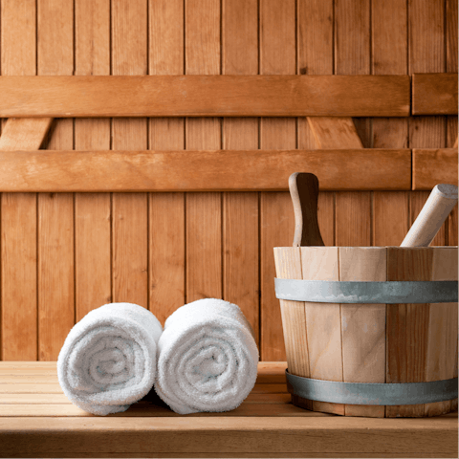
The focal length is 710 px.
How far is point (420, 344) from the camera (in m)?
0.770
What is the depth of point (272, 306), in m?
1.107
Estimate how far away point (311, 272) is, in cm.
79.2
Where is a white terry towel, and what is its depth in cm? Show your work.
Pixel: (207, 358)
Opposite edges: (192, 412), (221, 299)
Size in pixels = sqrt((221 - 192)^2 + (412 - 299)^2) = 117 px
Real size: about 13.0 cm
Depth = focal length * real size / size in pixels = 710 * 13.0 / 117 = 78.9 cm
